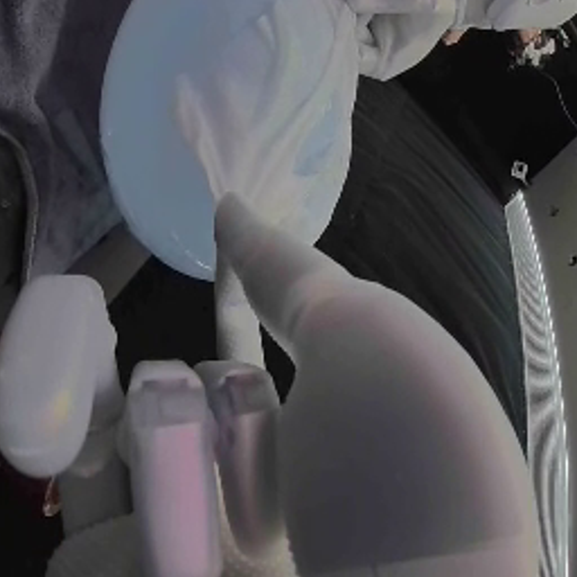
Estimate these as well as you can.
In camera coordinates, the surface at [68, 228] has a depth of 0.22 metres.
The camera is separated from the surface at [528, 400] by 1.20 metres.
Measured from the camera, the surface at [469, 170] sits behind the surface at [490, 294] by 0.69 metres.
The surface at [422, 242] has a depth from the camera of 1.30 metres.
The distance from the camera to the surface at [521, 267] is 1.74 metres.
The surface at [490, 185] sits 2.21 metres from the camera.
The distance separating the surface at [528, 400] and the surface at [490, 294] is roughly 0.50 metres.
